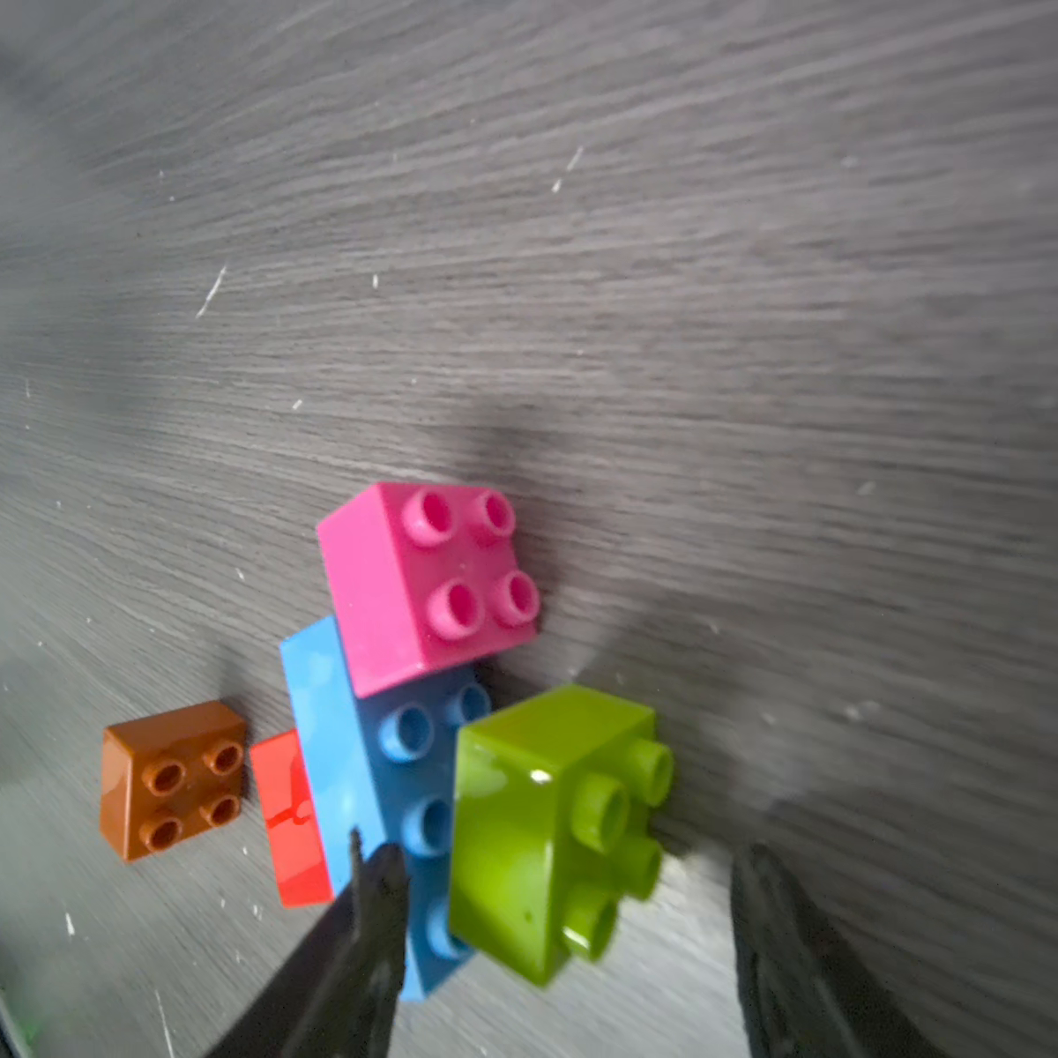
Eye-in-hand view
Query: Jaw opening for the square pink brick near (435, 600)? Use a full sentence.
Result: The estimated width of the square pink brick near (435, 600) is 3.4 cm.
Query: What's the spatial distance between the square pink brick near (435, 600) and the lime green square brick near (564, 765)? Use a full sentence.
Result: The estimated distance from the lime green square brick near (564, 765) to the square pink brick near (435, 600) is 3.5 cm.
Query: Taking depth into account, what's the distance between the square orange plastic brick near (170, 755) and the longer blue brick near (376, 743)? Use a full sentence.
Result: A string stretched from the square orange plastic brick near (170, 755) to the longer blue brick near (376, 743) would measure 11.5 cm.
